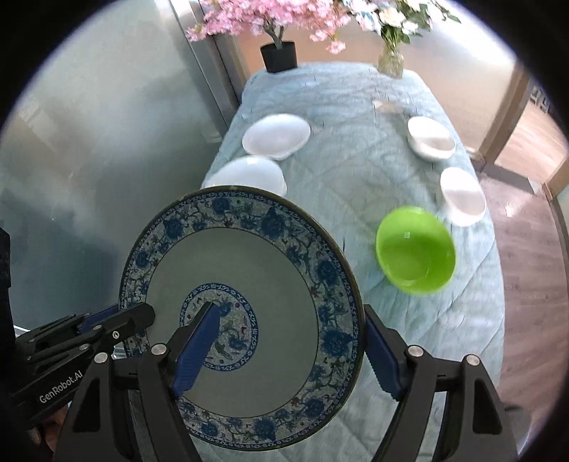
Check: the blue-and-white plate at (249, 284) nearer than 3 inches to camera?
No
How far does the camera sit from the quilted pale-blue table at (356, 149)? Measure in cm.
It's about 38.4 centimetres away.
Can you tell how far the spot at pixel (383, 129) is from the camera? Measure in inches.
I'd say 15.7 inches.
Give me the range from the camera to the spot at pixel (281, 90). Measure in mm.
About 523 millimetres.
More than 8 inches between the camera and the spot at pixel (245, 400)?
No
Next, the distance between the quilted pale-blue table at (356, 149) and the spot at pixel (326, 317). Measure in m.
approx 0.370 metres
